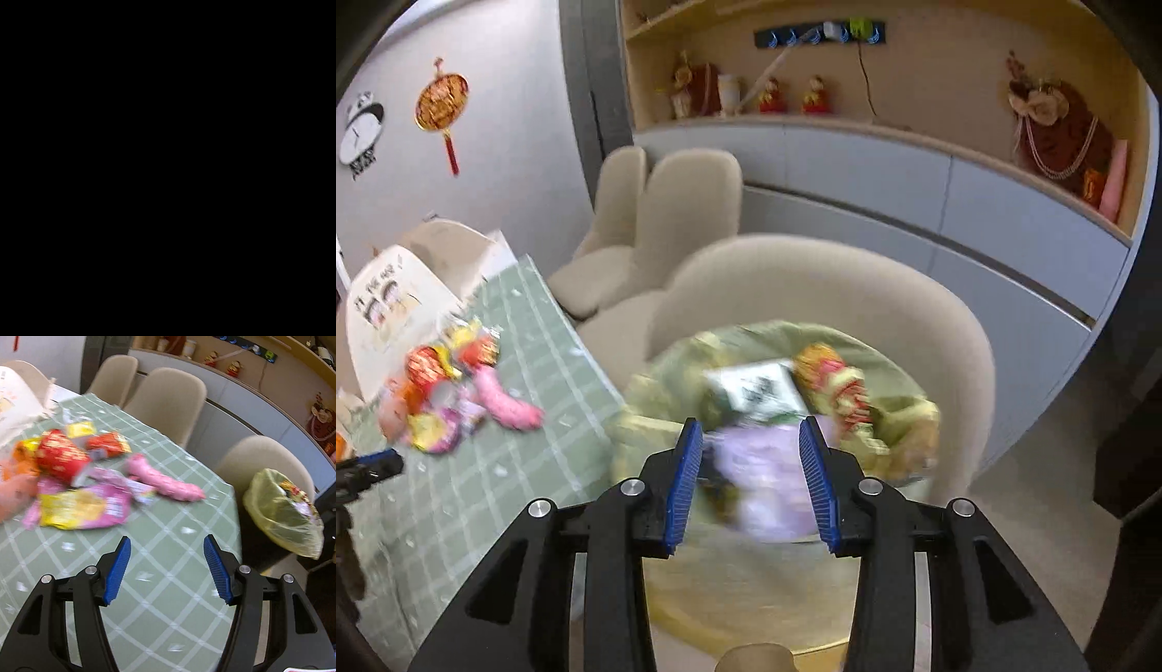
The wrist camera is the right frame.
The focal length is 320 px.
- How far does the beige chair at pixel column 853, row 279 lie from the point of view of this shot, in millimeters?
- 271 millimeters
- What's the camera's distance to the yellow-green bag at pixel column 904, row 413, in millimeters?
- 213 millimeters
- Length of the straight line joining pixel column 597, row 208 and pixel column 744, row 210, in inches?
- 32.3 inches
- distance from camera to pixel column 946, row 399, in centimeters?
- 23.7 centimeters
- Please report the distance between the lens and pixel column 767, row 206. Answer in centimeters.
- 85.2 centimeters
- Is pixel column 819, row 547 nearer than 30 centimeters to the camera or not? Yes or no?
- yes
